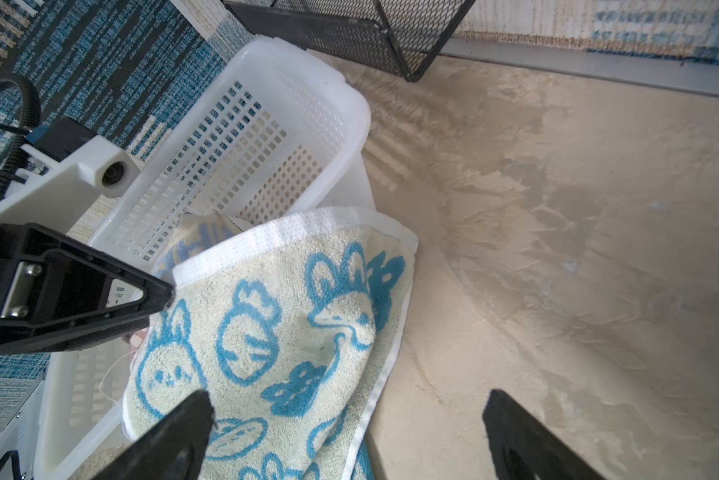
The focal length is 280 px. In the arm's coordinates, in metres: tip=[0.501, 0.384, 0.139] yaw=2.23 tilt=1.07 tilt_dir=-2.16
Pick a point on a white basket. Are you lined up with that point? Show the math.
White basket: at (298, 79)
Spot straight below the gripper: (436, 413)
Error right in the picture ≈ -0.055 m
Error up in the picture ≈ 0.236 m
Picture right, in the arm's axes = (cos(yaw), sin(yaw)) = (cos(2.23), sin(2.23)) = (-0.612, 0.790)
Picture up, in the arm's axes = (-sin(yaw), cos(yaw)) = (-0.790, -0.612)
Move = error right · picture right + error up · picture up = -0.055 · (-0.612, 0.790) + 0.236 · (-0.790, -0.612) = (-0.153, -0.188) m
Target = tip + move = (0.501, 0.384) + (-0.153, -0.188) = (0.348, 0.196) m
Length of the move = √((-0.153)² + (-0.188)²) = 0.242 m
Lined up (within 0.02 m)? 0.242 ≥ 0.02, so no
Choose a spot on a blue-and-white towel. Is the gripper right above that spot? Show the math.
Blue-and-white towel: at (277, 331)
Spot straight below the gripper: (436, 413)
Error right in the picture ≈ -0.065 m
Error up in the picture ≈ 0.039 m
Picture right, in the arm's axes = (cos(yaw), sin(yaw)) = (cos(2.23), sin(2.23)) = (-0.612, 0.790)
Picture up, in the arm's axes = (-sin(yaw), cos(yaw)) = (-0.790, -0.612)
Move = error right · picture right + error up · picture up = -0.065 · (-0.612, 0.790) + 0.039 · (-0.790, -0.612) = (0.009, -0.075) m
Target = tip + move = (0.501, 0.384) + (0.009, -0.075) = (0.510, 0.309) m
Length of the move = √(0.009² + (-0.075)²) = 0.076 m
Lined up (within 0.02 m)? 0.076 ≥ 0.02, so no
